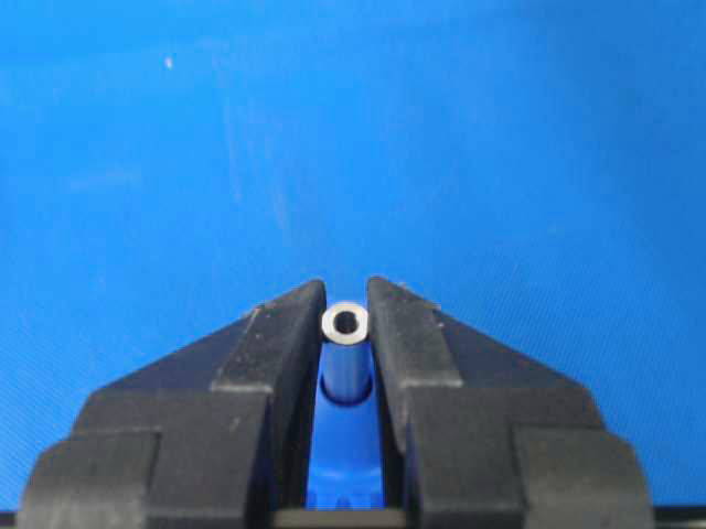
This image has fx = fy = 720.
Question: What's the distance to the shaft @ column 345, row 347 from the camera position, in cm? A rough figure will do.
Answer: 15

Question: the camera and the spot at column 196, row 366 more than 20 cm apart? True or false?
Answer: false

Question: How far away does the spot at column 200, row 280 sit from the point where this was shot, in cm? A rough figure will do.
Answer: 24

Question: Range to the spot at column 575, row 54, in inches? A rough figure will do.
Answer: 12

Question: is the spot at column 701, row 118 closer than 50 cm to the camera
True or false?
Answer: true

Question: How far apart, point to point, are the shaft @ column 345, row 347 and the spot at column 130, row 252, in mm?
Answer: 124

